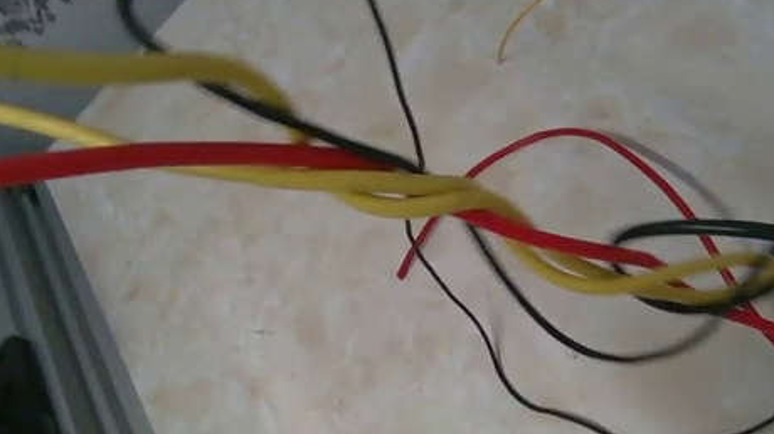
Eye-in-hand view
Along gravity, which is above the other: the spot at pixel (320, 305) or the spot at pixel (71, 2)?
The spot at pixel (71, 2)

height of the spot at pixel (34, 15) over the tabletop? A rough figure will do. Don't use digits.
Five centimetres

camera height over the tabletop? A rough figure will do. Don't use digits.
Twenty-three centimetres

